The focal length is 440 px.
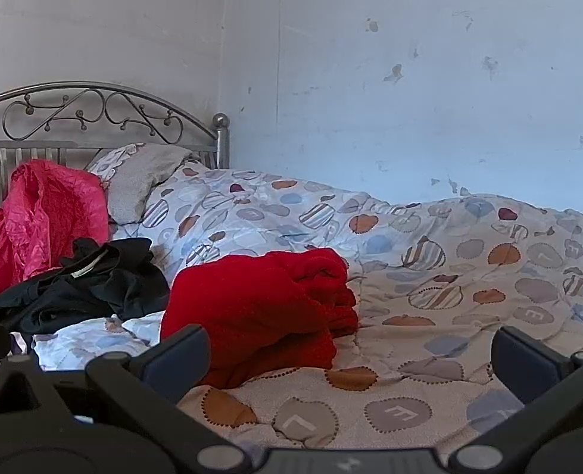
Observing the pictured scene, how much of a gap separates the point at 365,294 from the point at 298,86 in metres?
1.51

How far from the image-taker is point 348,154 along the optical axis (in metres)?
1.85

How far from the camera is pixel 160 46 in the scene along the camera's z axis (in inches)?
72.11

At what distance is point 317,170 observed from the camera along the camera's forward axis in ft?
6.37

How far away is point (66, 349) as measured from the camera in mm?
499

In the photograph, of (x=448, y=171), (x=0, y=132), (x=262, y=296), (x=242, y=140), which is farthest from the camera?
(x=242, y=140)

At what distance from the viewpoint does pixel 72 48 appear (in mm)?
1463

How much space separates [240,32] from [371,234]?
1694mm

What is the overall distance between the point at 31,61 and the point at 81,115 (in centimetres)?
30.4

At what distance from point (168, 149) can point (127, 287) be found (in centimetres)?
67.4

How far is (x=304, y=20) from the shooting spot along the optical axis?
187.9cm

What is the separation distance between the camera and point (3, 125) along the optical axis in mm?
1256

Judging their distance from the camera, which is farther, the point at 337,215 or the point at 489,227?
the point at 337,215

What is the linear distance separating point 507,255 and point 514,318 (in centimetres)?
22.0

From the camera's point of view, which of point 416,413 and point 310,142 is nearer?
point 416,413

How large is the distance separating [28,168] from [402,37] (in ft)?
4.77

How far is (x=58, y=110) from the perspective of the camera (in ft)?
4.69

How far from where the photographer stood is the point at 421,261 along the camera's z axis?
749 mm

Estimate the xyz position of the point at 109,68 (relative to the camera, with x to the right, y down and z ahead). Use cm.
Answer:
(-77.0, -68.1, 162.5)

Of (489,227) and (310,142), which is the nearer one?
(489,227)

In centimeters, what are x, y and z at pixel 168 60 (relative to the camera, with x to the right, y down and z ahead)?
(-58.9, -80.6, 188.5)

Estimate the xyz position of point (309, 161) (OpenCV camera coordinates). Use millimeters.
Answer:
(80, -339, 1958)

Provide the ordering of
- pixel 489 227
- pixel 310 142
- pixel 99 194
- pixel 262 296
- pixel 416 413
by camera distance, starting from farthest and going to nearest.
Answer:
1. pixel 310 142
2. pixel 99 194
3. pixel 489 227
4. pixel 262 296
5. pixel 416 413
